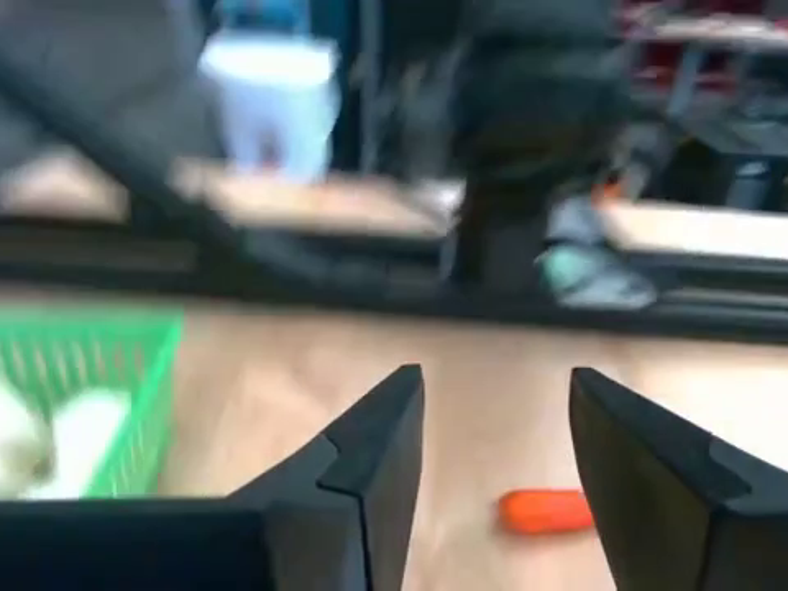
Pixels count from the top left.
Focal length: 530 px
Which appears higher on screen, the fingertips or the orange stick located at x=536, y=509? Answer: The fingertips.
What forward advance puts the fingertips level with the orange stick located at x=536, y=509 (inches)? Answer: Approx. 2.6 in.
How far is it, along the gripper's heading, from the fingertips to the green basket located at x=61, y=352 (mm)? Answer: Approx. 86 mm.
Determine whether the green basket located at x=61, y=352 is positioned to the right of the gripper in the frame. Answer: No.
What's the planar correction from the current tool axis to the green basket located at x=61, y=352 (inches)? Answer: Left: 6.3 in, then down: 1.4 in.
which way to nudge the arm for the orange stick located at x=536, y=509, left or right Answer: Right.
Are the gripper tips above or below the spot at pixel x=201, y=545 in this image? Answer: Above.
